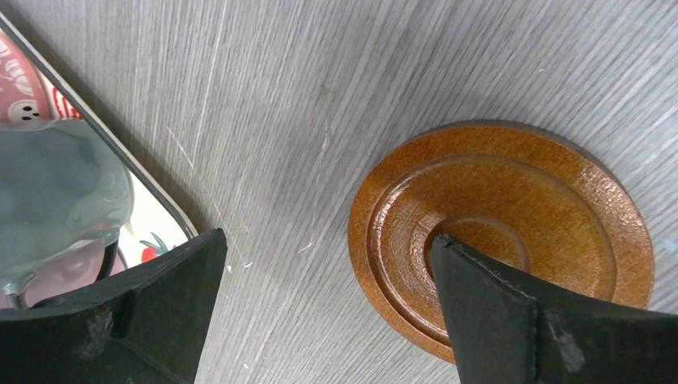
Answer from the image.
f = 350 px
far object the spot at (58, 308) vs the spot at (378, 322) - The spot at (378, 322).
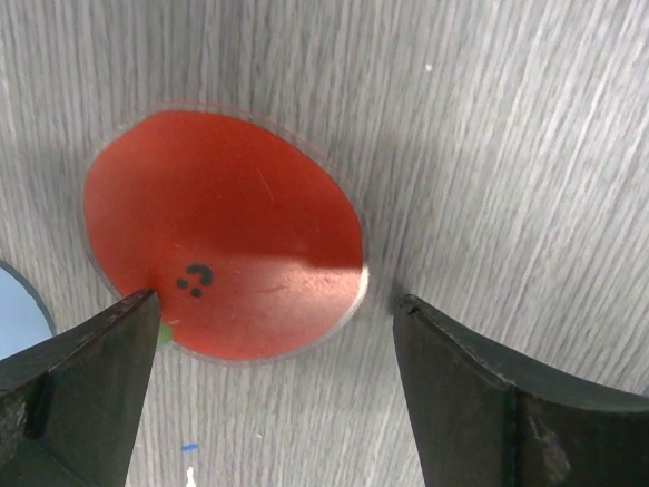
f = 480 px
far object the spot at (6, 314) vs the spot at (613, 19) - The spot at (6, 314).
